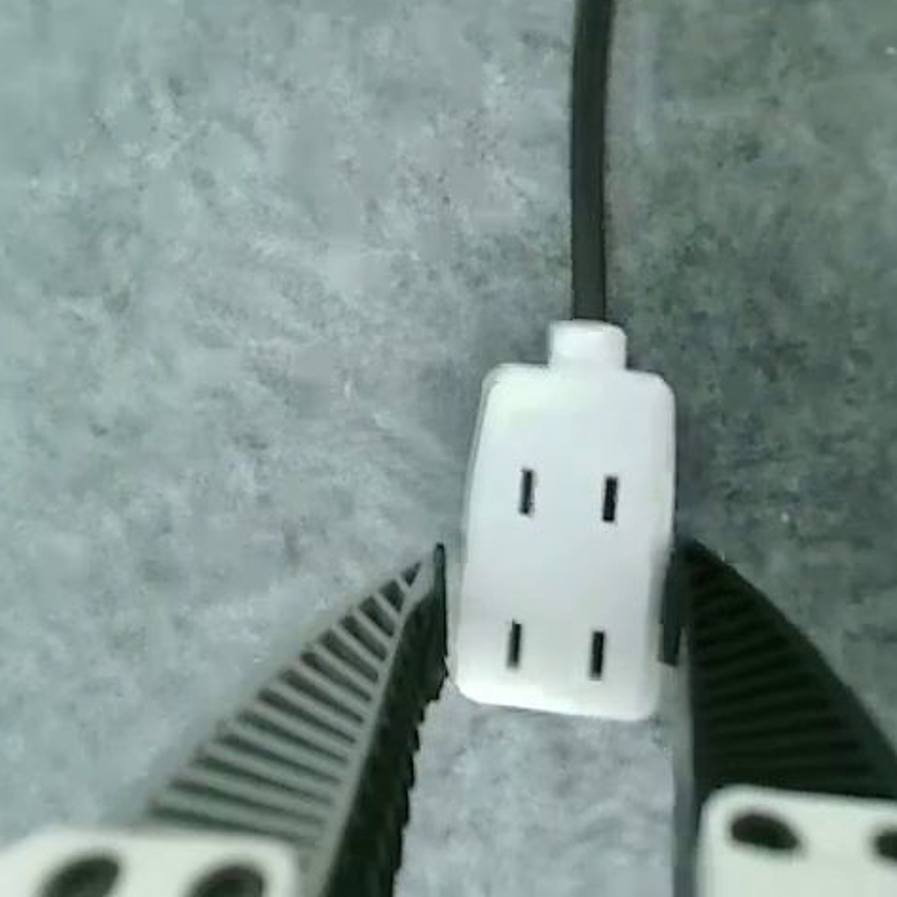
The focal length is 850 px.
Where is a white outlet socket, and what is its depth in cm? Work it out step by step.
Position in the image: (566, 549)
Opposite edges: (547, 711), (587, 321)
Size in the image = √((587 - 547)² + (711 - 321)²) = 392 px
True size ≈ 5.6 cm
Distance = focal length · true size / size in the image = 850 · 5.6 / 392 = 12.1 cm
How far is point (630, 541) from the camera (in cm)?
12.0
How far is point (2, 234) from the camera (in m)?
0.154
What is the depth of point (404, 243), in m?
0.144
